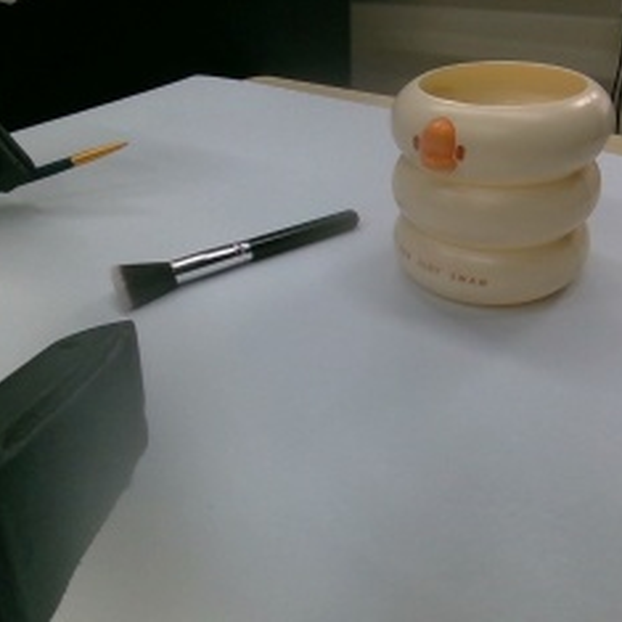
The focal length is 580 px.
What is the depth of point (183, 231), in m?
0.37
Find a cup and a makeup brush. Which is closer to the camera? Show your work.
Cup: at (501, 178), depth ≈ 24.5 cm
Makeup brush: at (234, 255), depth ≈ 32.9 cm
Comparison: 24.5 < 32.9
Closer: cup
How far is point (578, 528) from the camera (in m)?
0.19
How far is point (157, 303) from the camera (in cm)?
30.8
